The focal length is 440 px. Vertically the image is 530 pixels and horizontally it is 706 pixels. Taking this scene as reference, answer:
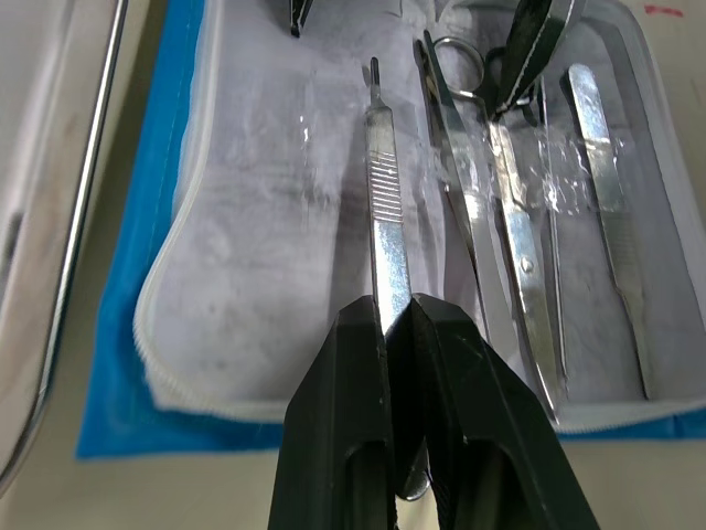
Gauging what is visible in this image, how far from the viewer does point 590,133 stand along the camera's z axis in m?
0.16

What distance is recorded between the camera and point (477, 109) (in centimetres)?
15.2

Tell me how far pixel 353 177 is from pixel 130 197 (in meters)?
0.06

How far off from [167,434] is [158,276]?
3.6 centimetres

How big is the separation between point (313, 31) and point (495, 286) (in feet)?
0.34

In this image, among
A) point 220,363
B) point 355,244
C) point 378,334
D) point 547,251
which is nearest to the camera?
point 378,334

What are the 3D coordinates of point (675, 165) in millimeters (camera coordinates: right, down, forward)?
(119, -37, 160)

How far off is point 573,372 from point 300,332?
0.270 feet

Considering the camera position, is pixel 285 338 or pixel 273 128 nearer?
pixel 285 338

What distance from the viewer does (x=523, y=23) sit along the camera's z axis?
159 mm

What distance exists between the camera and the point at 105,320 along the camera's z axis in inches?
3.85

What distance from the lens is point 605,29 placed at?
181 mm

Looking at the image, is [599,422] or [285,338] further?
[599,422]

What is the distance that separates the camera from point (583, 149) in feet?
0.51

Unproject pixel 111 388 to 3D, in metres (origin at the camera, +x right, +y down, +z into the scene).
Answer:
(-0.052, 0.027, 0.093)

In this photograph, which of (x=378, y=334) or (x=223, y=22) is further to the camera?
(x=223, y=22)

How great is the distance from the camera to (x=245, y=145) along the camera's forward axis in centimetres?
12.1

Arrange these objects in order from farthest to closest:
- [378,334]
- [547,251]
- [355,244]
[547,251], [355,244], [378,334]

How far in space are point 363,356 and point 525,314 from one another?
0.254ft

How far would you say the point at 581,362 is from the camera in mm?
130

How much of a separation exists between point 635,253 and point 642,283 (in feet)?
0.04

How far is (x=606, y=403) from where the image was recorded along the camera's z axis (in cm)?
12.6

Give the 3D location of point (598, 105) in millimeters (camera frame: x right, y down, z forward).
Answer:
(93, -61, 165)
